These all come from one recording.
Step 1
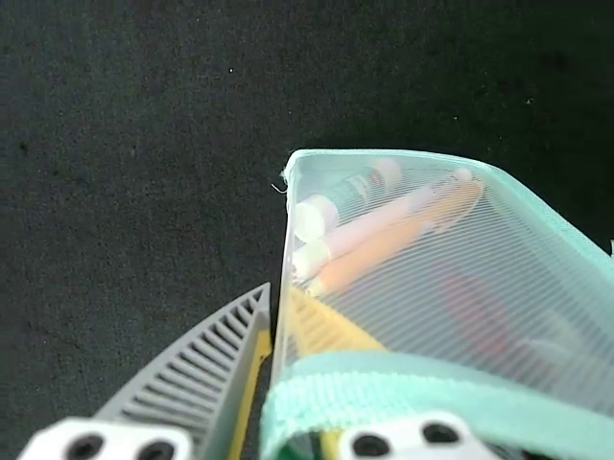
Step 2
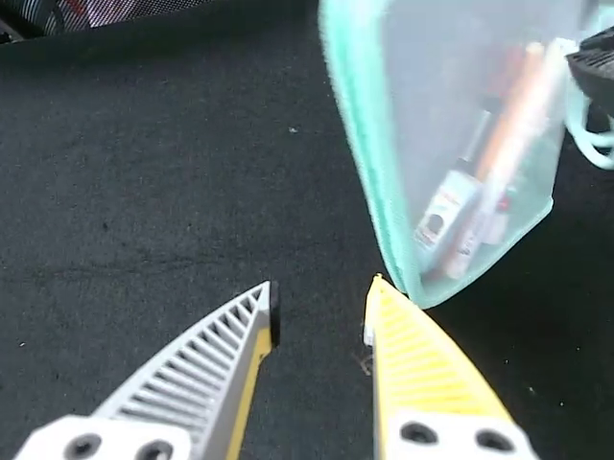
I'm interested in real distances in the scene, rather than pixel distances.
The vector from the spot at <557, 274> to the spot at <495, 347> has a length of six centimetres.
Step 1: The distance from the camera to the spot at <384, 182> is twenty-two centimetres.
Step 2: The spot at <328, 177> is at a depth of thirty-three centimetres.
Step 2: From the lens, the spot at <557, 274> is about twenty-eight centimetres away.
